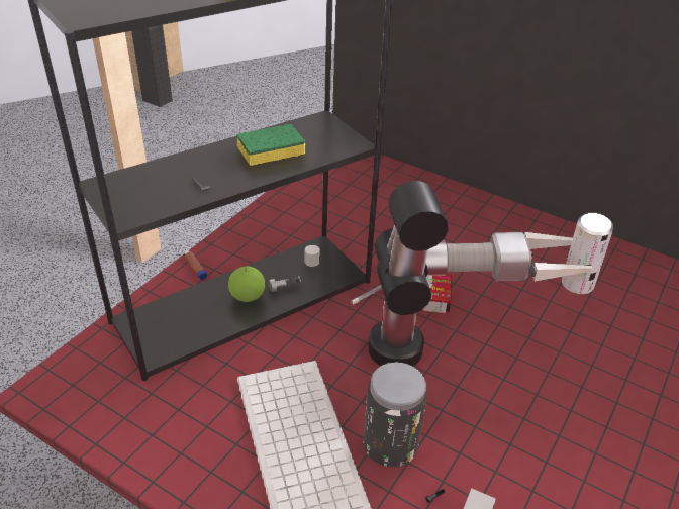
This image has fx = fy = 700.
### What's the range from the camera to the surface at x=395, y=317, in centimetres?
110.3 centimetres.

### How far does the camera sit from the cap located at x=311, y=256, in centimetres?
131.6 centimetres.

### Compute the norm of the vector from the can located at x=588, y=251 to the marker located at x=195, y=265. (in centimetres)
70.0 centimetres.

